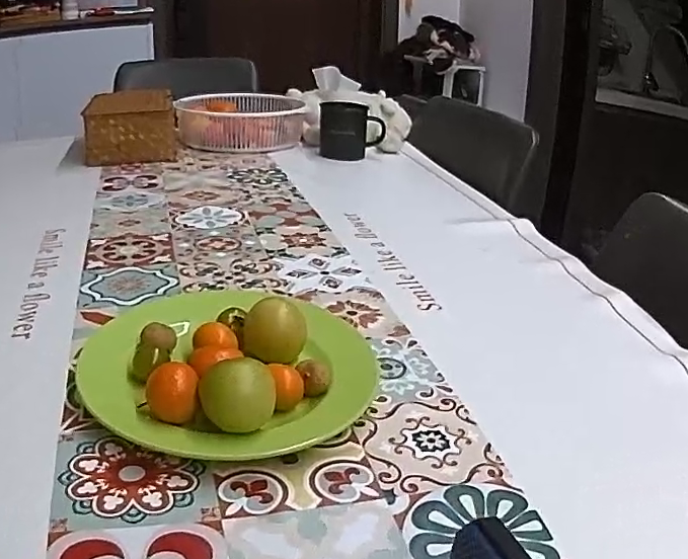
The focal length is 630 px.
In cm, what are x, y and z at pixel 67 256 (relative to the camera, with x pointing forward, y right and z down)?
(63.9, -30.2, -2.9)

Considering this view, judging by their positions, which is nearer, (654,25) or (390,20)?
(390,20)

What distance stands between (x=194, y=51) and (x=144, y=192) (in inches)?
69.05

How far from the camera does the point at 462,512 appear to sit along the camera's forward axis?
0.35m

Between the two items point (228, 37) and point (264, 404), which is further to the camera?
point (228, 37)

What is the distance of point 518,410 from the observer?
454 mm

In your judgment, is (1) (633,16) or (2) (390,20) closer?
(2) (390,20)

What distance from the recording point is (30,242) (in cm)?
67.2

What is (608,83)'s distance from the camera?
2638 millimetres

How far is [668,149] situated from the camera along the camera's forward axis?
230.8 centimetres

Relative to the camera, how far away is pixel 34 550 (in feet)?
0.92

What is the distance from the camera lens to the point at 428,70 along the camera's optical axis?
2313 millimetres

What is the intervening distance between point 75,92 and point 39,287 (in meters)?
1.57

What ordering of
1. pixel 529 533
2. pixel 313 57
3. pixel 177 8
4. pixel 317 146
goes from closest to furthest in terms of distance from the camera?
pixel 529 533, pixel 317 146, pixel 177 8, pixel 313 57

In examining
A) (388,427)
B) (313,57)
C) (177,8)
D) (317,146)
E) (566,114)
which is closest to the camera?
(388,427)

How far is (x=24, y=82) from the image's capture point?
1.81 meters

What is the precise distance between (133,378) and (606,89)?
231.5 cm

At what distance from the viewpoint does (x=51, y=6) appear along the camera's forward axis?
1880mm

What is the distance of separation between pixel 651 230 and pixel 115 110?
2.722 ft

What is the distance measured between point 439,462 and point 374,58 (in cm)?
237.6

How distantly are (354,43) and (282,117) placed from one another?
1.63m

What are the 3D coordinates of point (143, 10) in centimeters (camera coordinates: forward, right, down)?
(198.2, -65.6, -97.0)

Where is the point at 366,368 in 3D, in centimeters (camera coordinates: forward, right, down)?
(45.1, 1.7, 6.4)
